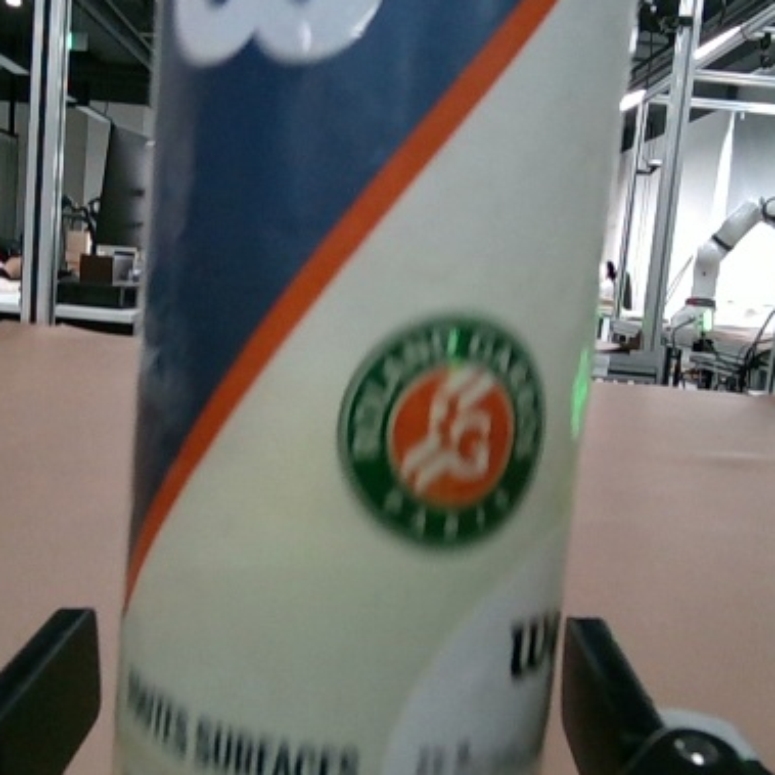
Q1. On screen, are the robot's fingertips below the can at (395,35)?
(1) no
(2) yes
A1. 2

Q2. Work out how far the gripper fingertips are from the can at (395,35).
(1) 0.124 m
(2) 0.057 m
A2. 1

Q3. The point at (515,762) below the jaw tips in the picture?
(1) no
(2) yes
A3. 2

